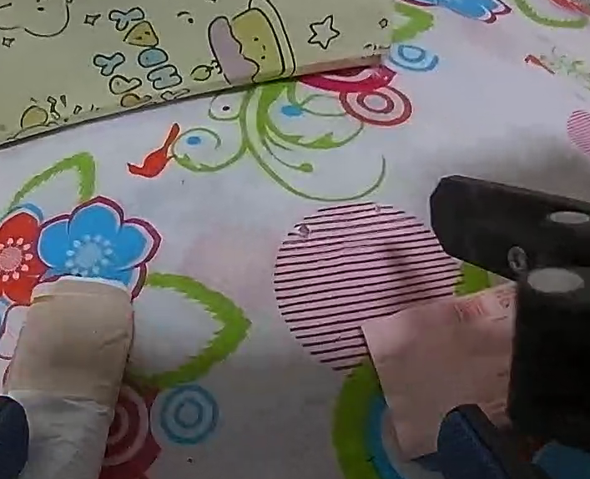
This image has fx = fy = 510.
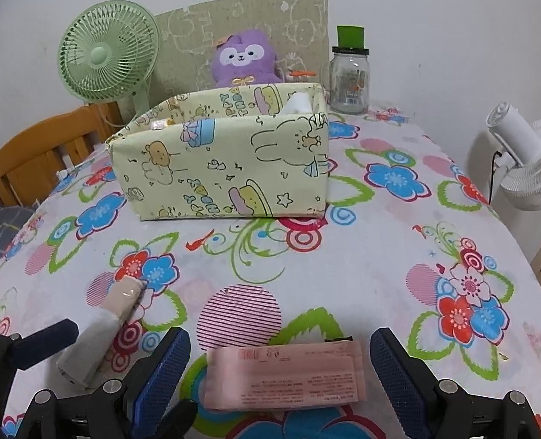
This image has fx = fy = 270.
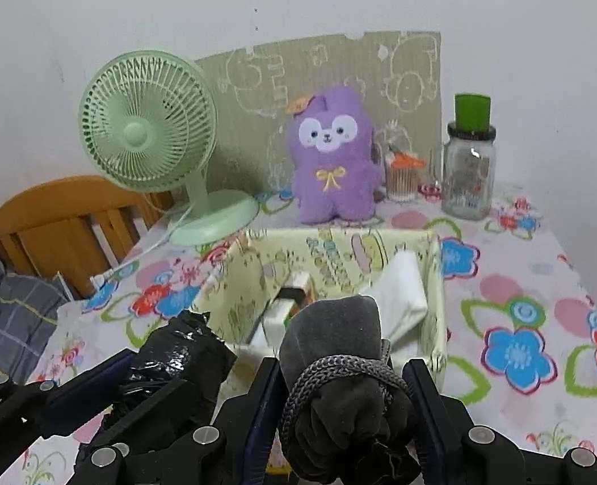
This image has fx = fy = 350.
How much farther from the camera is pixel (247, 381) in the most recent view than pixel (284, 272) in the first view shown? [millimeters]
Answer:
80
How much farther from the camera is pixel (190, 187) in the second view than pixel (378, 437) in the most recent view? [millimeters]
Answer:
148
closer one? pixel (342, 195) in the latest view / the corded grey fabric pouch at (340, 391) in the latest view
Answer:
corded grey fabric pouch at (340, 391) in the latest view
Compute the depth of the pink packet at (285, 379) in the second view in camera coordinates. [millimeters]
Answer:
124
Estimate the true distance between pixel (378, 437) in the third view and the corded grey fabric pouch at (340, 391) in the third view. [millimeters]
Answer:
16
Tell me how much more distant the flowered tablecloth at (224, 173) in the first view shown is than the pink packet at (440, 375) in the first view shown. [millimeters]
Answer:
52
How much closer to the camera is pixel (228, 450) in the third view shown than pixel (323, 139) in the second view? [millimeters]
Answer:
118
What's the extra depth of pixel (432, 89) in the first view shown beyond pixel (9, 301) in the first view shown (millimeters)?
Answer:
76
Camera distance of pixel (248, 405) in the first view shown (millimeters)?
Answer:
123
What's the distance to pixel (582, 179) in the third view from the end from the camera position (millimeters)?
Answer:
183
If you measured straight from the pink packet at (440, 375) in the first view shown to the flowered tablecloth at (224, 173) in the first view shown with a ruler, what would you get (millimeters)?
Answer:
99
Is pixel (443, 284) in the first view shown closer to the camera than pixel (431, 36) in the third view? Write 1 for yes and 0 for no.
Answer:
1
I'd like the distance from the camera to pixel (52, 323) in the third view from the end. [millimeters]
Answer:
124
